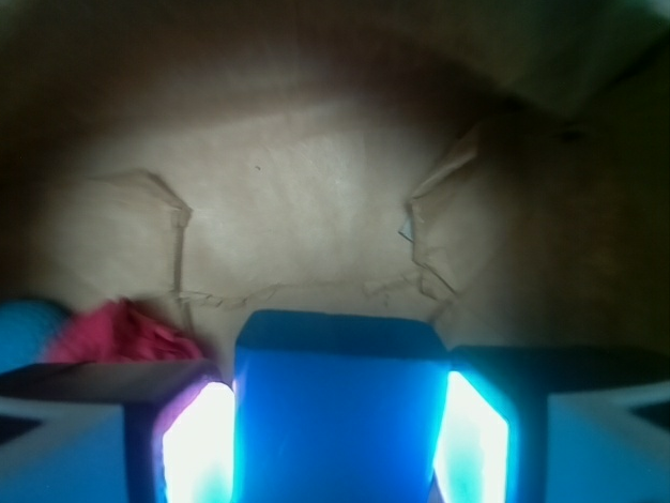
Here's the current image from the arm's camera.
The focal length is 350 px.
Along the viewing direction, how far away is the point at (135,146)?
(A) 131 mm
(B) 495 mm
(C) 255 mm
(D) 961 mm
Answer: A
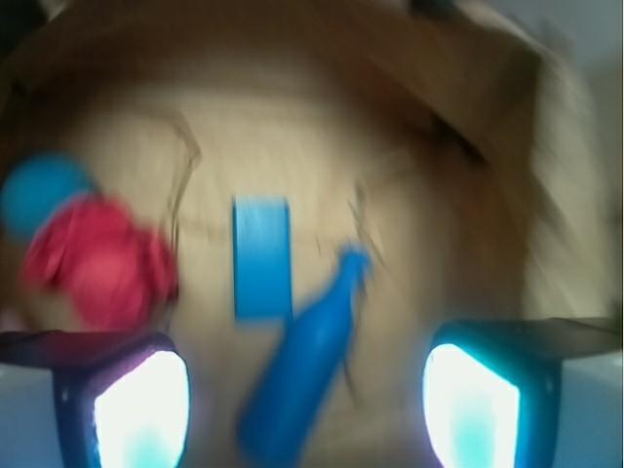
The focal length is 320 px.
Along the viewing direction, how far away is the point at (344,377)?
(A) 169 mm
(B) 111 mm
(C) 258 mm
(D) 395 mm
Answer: A
